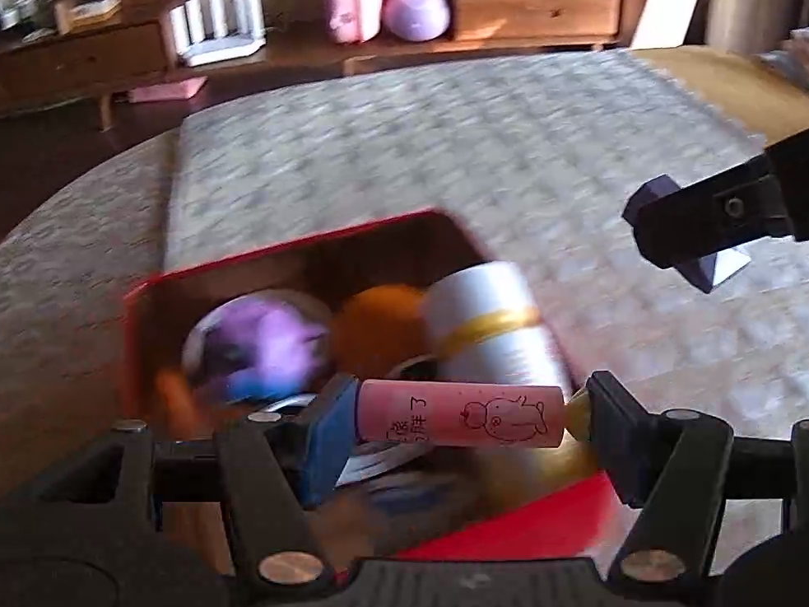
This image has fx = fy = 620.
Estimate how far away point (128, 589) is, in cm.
5.0
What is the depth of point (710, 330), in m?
0.348
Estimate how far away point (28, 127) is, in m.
1.675
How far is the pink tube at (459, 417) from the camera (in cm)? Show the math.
True size ≈ 1.5 cm
Opposite edges: (458, 446), (461, 383)
Size in the image = √((461 − 458)² + (446 − 383)²) = 63 px
Distance = focal length × true size ÷ size in the image = 620 × 1.5 ÷ 63 = 14.8 cm
